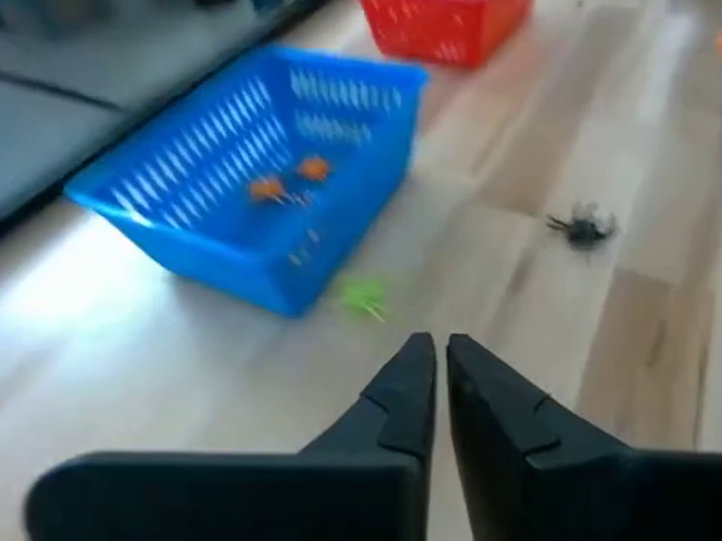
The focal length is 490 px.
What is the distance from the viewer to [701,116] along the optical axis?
29.2 centimetres

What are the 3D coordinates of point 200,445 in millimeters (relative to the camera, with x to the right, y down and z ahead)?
(-64, 70, 199)

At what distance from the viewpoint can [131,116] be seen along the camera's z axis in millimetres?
354

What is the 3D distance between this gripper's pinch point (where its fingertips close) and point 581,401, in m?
0.11

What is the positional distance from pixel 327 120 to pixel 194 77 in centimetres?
14.7

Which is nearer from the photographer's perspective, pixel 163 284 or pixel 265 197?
pixel 163 284

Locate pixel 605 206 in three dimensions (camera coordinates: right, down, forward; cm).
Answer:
(13.2, -3.4, 25.2)

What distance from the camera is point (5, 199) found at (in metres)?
0.31

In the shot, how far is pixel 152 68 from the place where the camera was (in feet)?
8.16

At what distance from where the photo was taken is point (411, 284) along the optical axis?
0.24m

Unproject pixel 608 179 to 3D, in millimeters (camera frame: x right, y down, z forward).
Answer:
(141, -52, 266)

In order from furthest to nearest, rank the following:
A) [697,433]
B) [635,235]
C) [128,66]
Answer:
[128,66], [635,235], [697,433]

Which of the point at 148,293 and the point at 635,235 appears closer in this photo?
the point at 635,235

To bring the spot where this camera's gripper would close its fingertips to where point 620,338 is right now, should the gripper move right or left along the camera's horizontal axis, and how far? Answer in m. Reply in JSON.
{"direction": "right", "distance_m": 0.092}

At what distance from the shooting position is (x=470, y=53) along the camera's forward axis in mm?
357

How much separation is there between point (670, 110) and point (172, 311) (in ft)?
1.06

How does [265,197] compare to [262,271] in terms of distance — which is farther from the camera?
[265,197]

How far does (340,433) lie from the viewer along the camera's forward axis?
6.3 cm

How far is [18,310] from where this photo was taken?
0.27m

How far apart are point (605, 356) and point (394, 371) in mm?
149

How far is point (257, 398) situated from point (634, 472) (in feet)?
0.62

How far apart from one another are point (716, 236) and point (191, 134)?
276 mm

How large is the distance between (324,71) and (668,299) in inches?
8.69

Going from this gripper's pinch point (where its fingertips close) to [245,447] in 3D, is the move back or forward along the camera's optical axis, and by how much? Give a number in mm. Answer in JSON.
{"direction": "forward", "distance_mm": 87}

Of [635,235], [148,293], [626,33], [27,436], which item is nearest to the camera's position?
[27,436]

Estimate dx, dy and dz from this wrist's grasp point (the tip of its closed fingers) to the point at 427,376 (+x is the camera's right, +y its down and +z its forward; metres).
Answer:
(-0.008, -0.002, -0.028)

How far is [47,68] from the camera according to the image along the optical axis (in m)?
2.65
